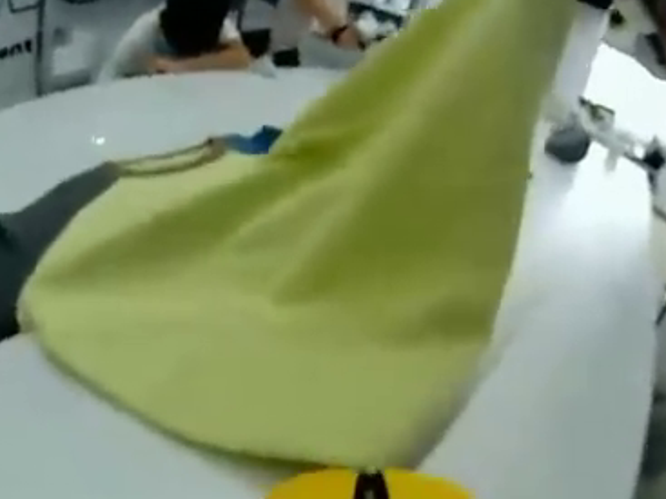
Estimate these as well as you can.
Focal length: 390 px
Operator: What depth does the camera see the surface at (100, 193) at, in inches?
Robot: approximately 11.3 in
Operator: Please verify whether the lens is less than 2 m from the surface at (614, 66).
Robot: no
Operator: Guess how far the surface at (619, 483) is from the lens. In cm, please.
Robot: approximately 12.3 cm
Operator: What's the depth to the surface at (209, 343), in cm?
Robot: approximately 16.4 cm
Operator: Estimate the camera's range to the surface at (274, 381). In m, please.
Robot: approximately 0.149 m
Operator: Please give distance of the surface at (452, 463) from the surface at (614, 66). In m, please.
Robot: approximately 5.836 m
